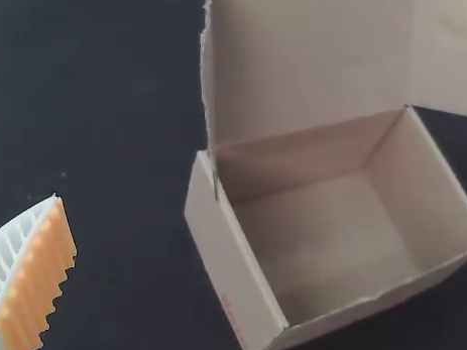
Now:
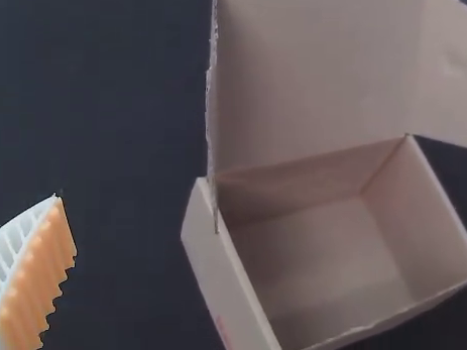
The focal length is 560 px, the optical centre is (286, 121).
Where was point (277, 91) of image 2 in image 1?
[274, 62]
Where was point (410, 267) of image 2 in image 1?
[414, 240]
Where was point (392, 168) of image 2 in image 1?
[393, 141]
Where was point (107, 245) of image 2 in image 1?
[110, 225]
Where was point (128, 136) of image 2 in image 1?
[130, 118]
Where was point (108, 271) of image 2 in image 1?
[112, 251]
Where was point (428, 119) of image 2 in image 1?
[426, 89]
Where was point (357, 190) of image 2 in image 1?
[359, 164]
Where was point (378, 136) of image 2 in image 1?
[377, 107]
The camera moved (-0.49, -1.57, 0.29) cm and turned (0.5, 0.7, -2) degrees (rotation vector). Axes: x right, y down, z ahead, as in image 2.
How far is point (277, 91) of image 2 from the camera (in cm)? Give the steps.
Match in image 1: (274, 62)
Lens distortion: small
Corrected for the turn = (274, 62) rotated by (-0.5, -0.7, 2) degrees = (269, 66)
Shift in y = 66 - 91 = -25 px
Pixels from centre = 66 - 121 = -55 px
Depth = (focal length * move down - pixels from centre * move ahead) / shift = (560 * (-1.57) - (-55) * 0.29) / (-25) = (-879.2 - (-15.95)) / (-25) = -863.25 / (-25) = 34.5 cm
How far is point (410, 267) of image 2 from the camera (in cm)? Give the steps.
Match in image 1: (414, 240)
Lens distortion: too large to triangulate
Depth: about 43.5 cm
